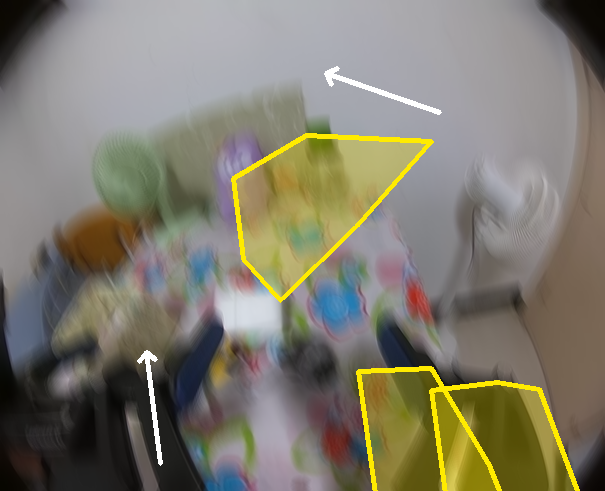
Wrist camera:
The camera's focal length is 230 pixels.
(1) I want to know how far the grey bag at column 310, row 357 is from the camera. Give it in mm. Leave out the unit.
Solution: 221
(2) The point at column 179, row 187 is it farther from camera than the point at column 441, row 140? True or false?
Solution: true
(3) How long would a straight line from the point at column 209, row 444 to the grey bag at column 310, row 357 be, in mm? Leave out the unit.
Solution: 160
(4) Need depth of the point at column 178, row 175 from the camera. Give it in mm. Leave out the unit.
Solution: 622
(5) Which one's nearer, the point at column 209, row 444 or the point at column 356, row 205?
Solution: point at column 209, row 444
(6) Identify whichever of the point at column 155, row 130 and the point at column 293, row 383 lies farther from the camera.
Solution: point at column 155, row 130
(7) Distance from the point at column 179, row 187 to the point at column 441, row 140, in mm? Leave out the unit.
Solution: 790
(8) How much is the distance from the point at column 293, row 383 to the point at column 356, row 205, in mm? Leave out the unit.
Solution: 402
